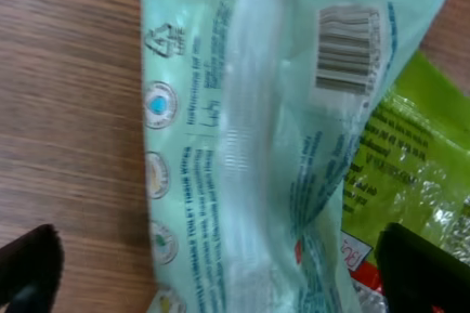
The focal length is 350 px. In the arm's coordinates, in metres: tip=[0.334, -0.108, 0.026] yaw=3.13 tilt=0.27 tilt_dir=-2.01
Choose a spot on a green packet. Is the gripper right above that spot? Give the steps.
Green packet: pixel (453, 175)
Going straight down, the gripper lands at: (207, 187)
Offset right in the picture ≈ 0.090 m
Offset up in the picture ≈ 0.006 m
Picture right, in the arm's axes = (cos(yaw), sin(yaw)) = (cos(3.13), sin(3.13)) = (-1.000, 0.012)
Picture up, in the arm's axes = (-sin(yaw), cos(yaw)) = (-0.012, -1.000)
Move = offset right × picture right + offset up × picture up = 0.090 × (-1.000, 0.012) + 0.006 × (-0.012, -1.000) = (-0.090, -0.005) m
Goal = tip + move = (0.334, -0.108) + (-0.090, -0.005) = (0.244, -0.113) m
Length of the move = √((-0.090)² + (-0.005)²) = 0.090 m
Lined up (within 0.02 m)? 0.090 ≥ 0.02, so no
